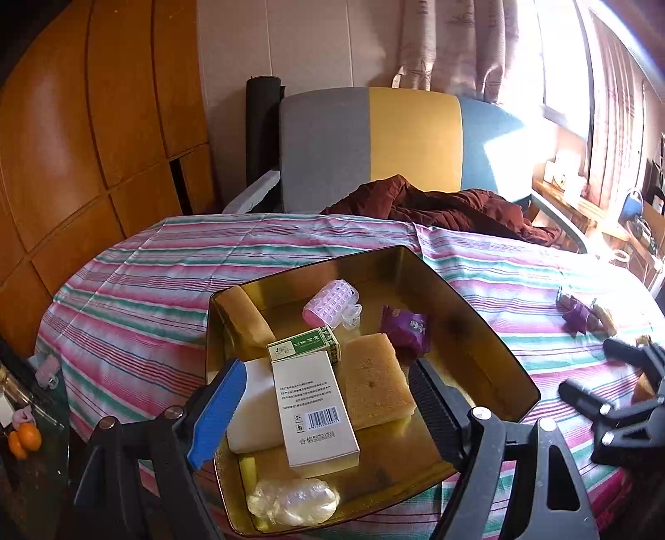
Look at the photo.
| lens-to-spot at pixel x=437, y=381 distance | 0.090 m |
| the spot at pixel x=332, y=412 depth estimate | 0.173 m |
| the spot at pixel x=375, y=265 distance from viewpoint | 0.356 m |
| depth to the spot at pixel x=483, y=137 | 0.768 m |
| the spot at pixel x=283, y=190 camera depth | 1.036 m |
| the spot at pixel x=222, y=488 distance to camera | 0.132 m |
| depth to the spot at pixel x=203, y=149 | 1.101 m |
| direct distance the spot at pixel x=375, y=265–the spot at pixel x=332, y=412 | 0.231 m |
